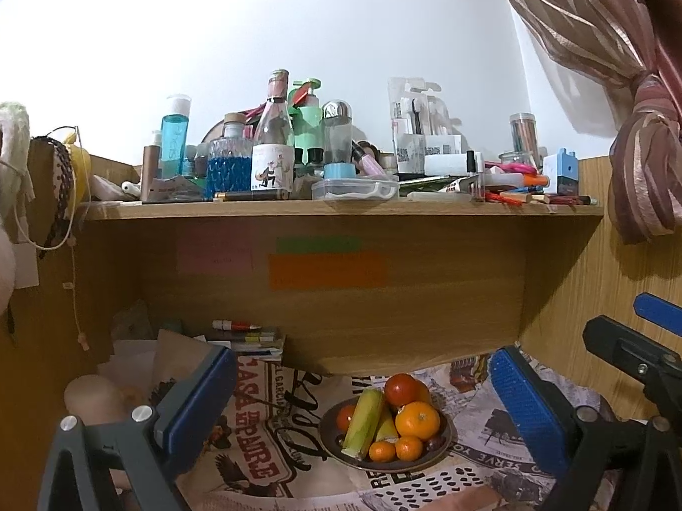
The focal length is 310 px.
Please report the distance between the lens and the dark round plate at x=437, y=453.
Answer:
Maybe 34.0 centimetres.
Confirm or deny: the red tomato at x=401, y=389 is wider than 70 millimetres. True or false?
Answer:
False.
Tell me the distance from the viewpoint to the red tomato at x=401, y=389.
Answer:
The camera is 40.7 centimetres from the red tomato at x=401, y=389.
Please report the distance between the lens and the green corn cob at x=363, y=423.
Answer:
36.9 centimetres or so.
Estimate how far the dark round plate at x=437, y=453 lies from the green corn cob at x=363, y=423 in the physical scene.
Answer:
Close to 10.9 centimetres.
